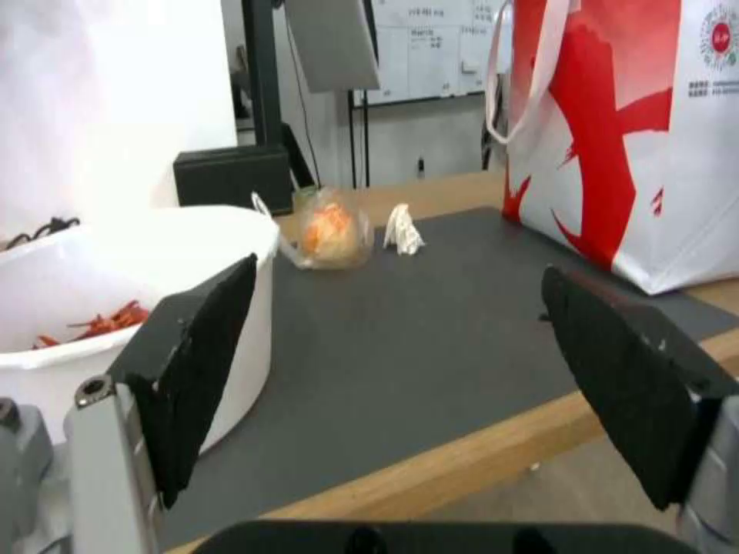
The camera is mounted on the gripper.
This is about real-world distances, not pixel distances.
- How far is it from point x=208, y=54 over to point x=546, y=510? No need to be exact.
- 1277 mm
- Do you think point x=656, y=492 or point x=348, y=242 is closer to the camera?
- point x=656, y=492
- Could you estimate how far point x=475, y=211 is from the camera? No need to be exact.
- 669 mm
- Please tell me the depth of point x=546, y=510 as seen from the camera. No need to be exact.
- 1123 mm
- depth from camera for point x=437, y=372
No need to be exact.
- 318 mm
